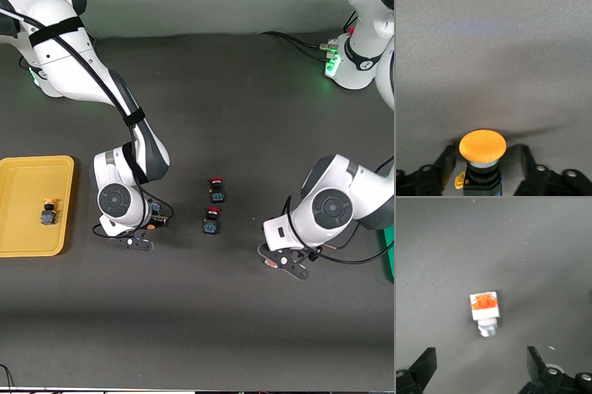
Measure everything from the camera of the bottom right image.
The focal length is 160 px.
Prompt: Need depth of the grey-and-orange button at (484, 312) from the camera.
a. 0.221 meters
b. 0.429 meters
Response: a

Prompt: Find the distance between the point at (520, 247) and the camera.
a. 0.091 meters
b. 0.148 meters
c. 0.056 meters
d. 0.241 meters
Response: d

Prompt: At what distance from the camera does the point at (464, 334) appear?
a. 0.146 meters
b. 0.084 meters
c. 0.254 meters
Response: c

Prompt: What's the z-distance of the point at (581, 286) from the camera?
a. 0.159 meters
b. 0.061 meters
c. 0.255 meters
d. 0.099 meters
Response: c

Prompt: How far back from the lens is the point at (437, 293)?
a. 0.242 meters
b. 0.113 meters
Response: a

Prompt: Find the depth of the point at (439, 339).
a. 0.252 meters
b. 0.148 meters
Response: a

